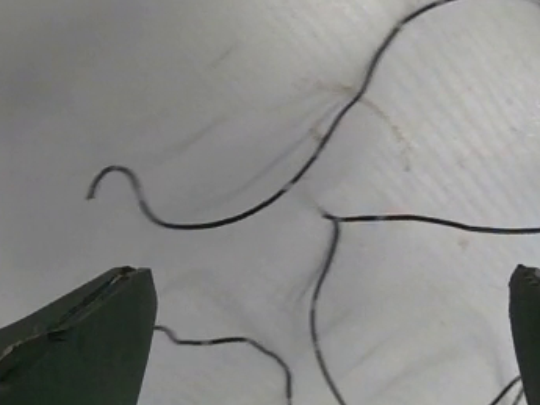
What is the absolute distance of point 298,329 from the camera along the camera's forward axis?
22.5cm

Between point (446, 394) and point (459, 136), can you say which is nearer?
point (459, 136)

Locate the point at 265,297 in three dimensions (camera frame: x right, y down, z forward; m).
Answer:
(-0.001, 0.031, 0.221)

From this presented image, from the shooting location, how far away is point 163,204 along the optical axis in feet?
0.688

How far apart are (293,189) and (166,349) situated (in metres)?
0.068

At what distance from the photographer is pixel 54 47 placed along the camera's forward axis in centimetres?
19.5

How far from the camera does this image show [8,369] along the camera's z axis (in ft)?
0.298

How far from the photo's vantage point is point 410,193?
0.212m

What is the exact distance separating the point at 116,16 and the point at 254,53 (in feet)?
0.130

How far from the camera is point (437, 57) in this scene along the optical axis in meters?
0.199

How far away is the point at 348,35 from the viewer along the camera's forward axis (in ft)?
0.643

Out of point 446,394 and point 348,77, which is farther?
point 446,394

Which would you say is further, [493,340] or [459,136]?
[493,340]

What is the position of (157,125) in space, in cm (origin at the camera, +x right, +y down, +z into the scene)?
(-3.3, -2.3, 20.3)

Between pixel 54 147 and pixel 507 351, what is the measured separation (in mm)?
165

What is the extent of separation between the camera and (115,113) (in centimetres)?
20.1

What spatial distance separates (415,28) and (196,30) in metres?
0.064

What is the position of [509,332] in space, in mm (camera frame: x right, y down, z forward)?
(84, 46, 229)

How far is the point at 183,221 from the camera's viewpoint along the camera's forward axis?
0.695 ft

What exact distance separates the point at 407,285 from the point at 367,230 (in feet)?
0.081
